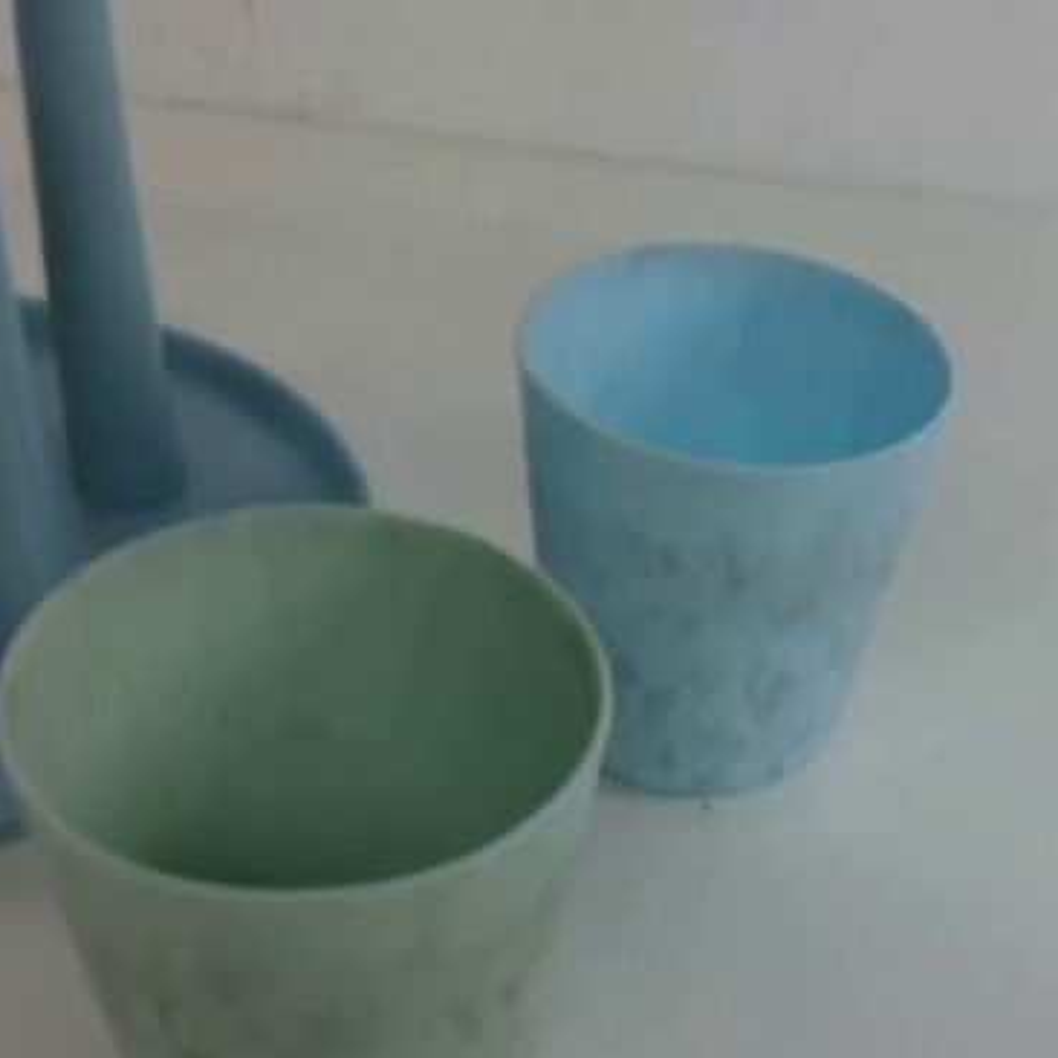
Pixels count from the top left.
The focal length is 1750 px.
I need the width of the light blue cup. 6.7 cm.
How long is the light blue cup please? 10.6 cm.
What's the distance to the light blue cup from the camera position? 28.7 cm.
